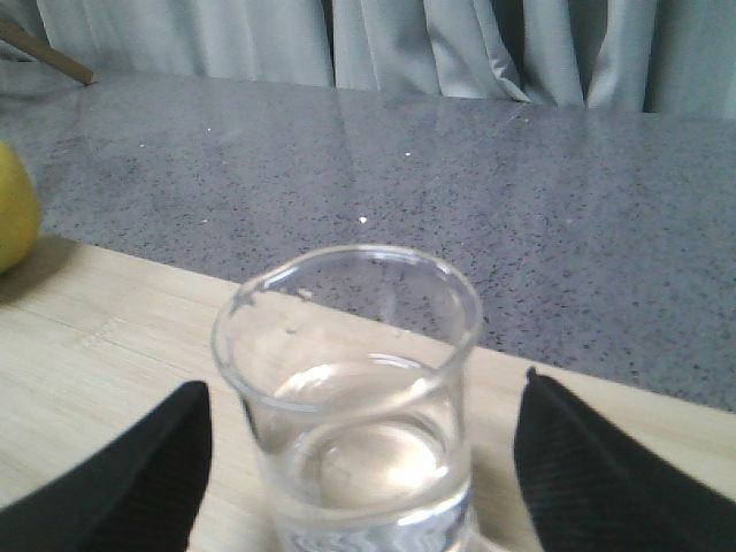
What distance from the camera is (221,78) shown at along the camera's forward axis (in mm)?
641

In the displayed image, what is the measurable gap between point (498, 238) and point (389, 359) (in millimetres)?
122

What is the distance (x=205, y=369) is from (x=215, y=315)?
1.20 inches

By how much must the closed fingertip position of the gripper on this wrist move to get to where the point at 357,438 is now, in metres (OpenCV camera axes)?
(-0.005, 0.016, 0.038)

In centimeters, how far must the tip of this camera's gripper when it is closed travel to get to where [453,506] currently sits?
3.6

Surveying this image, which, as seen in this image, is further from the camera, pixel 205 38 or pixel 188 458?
pixel 205 38

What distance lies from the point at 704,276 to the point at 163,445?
8.99 inches

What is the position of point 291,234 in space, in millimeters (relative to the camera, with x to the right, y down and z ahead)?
(-43, -16, 304)

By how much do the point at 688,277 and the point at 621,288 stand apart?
0.096ft

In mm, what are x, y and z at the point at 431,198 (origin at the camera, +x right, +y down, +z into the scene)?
(35, -38, 327)

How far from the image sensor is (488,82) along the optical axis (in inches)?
18.72

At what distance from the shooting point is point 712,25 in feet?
1.299

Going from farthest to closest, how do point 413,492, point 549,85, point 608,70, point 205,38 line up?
point 205,38, point 549,85, point 608,70, point 413,492

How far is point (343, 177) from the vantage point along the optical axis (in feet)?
1.200

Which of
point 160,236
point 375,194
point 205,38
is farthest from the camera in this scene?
point 205,38

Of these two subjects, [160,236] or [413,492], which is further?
[160,236]

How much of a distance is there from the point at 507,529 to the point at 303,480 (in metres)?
0.051

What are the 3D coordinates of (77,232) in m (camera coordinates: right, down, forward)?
(-0.170, -0.018, 0.327)

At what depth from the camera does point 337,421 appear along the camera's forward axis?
16.1cm

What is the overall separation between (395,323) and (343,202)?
0.126 m

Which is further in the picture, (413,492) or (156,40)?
(156,40)

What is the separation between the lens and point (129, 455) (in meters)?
0.083

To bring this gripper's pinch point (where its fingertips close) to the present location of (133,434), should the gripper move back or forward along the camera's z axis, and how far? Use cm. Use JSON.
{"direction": "back", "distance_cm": 2.8}

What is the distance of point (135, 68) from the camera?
72.4 centimetres

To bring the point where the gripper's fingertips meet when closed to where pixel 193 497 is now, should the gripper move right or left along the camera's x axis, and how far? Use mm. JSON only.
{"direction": "left", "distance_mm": 34}

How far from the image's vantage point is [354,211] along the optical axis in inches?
12.69

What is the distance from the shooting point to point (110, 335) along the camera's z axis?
20.7 cm
